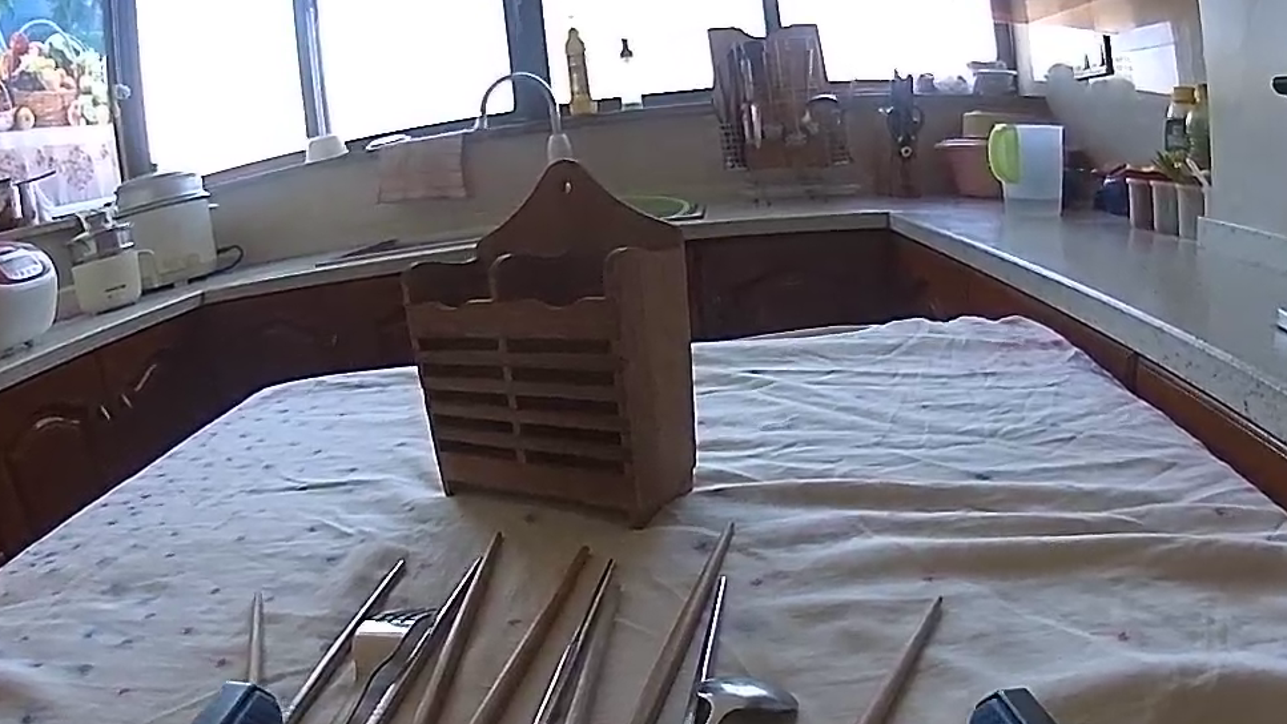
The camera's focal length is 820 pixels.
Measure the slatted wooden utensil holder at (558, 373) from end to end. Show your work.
Actual span ≈ 18.8 cm
Edges: (538, 180), (560, 505)
Span in the image = √((560 − 538)² + (505 − 180)²) = 326 px
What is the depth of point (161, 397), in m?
1.46
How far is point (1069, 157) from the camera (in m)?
1.57
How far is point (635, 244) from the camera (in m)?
0.43
